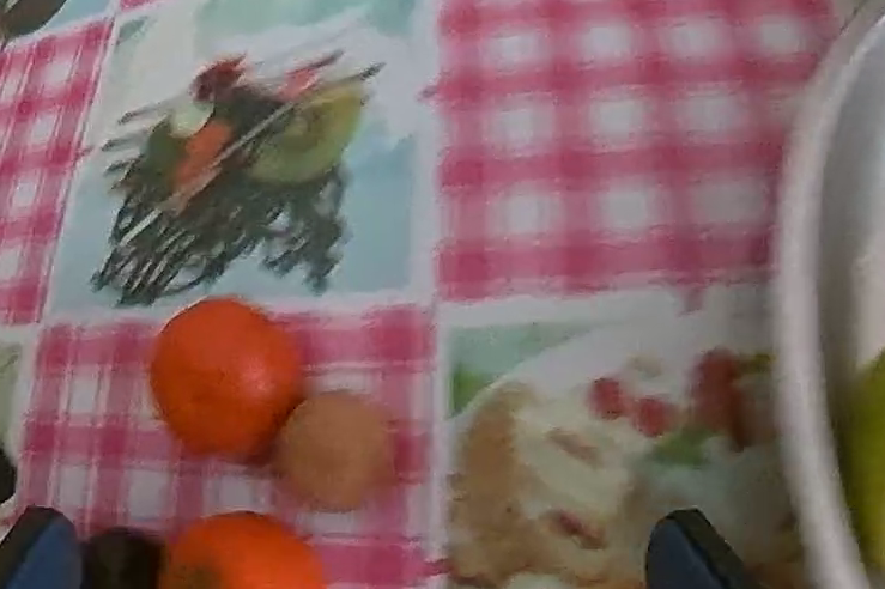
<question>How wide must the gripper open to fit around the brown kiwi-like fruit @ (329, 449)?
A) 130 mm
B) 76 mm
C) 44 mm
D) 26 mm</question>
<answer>D) 26 mm</answer>
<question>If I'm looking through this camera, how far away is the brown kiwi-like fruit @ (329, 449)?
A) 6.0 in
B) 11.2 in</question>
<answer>A) 6.0 in</answer>
